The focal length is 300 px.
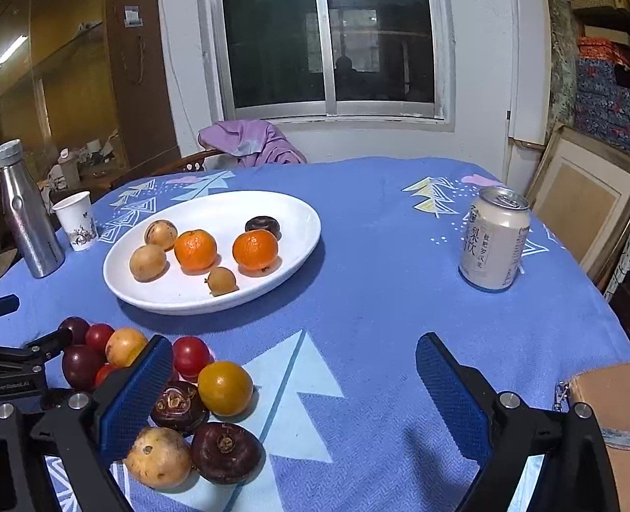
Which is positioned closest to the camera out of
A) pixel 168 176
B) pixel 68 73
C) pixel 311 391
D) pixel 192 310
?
pixel 311 391

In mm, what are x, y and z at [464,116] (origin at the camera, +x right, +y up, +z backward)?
(710, 644, -1188)

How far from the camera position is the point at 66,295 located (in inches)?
11.85

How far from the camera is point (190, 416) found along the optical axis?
0.548 ft

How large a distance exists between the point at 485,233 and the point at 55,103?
182.4 centimetres

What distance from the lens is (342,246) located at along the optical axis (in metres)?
0.359

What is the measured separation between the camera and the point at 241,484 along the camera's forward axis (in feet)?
0.465

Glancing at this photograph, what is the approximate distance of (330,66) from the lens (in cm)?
126.0

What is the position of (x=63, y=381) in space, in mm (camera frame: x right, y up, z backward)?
(-230, -119, -192)

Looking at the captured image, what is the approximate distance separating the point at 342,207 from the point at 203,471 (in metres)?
0.382

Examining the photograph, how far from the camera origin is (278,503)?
131mm

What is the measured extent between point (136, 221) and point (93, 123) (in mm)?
1088

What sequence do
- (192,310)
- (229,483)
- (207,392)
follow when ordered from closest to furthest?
1. (229,483)
2. (207,392)
3. (192,310)

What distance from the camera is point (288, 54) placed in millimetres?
1283

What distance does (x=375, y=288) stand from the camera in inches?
11.57

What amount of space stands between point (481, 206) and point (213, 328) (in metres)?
0.270

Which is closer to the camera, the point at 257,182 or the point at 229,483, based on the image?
the point at 229,483

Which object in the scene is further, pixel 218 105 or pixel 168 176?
pixel 218 105

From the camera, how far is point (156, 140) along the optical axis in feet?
4.132

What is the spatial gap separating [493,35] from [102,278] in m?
1.619

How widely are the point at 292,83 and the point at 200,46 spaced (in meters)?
0.518

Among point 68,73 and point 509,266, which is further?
point 68,73

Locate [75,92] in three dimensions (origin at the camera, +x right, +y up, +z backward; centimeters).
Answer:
(-111.8, 77.8, -94.4)
